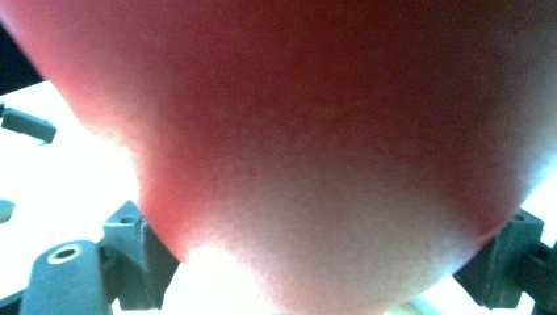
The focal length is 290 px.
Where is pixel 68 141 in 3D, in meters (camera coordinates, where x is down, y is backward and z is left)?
(-0.016, -0.281, 0.207)

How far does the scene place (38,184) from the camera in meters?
0.240

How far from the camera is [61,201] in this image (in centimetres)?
22.5

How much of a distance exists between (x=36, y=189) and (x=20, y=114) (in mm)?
75

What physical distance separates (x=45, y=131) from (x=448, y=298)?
0.352 meters

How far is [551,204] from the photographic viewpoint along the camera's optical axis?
207 millimetres

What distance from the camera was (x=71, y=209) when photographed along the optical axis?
0.219 metres

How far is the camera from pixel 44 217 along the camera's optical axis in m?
0.215

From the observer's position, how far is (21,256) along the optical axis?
0.631 ft

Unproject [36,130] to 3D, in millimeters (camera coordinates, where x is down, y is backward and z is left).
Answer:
(-25, -266, 227)

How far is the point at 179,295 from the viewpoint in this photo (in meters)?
0.169

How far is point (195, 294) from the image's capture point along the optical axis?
0.554 ft

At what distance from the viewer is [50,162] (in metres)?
0.260

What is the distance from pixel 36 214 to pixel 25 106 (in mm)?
182

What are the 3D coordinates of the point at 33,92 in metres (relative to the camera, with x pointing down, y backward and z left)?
(-0.081, -0.354, 0.305)
